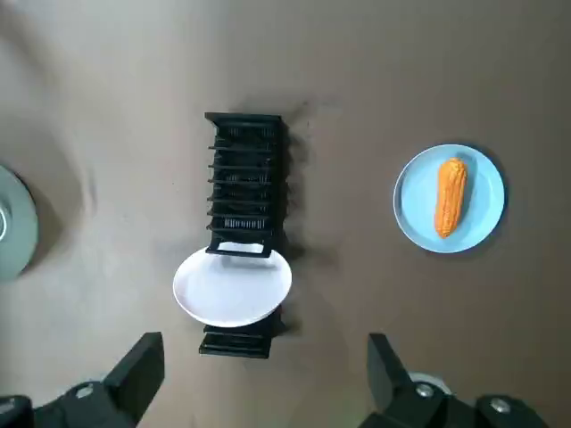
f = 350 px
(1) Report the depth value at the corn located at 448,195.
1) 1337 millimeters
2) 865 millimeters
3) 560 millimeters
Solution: 3)
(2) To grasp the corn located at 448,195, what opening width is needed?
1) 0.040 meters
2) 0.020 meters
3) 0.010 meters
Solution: 1)
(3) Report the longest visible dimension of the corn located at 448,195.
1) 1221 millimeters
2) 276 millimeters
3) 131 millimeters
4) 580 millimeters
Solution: 3)
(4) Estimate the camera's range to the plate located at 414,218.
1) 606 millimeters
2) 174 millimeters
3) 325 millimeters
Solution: 1)
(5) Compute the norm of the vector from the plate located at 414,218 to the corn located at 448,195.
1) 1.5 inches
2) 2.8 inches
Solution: 2)
